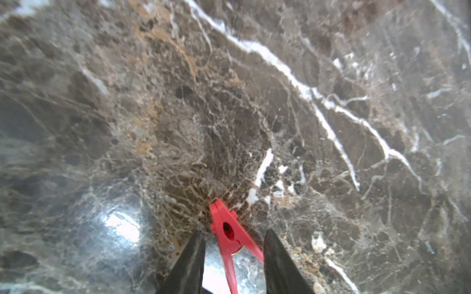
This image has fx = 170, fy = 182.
Q1. Estimate how far from the lens the glossy red plastic V-shaped clothespin near x=229, y=234 is. [inches] A rough figure will do.
A1. around 4 in

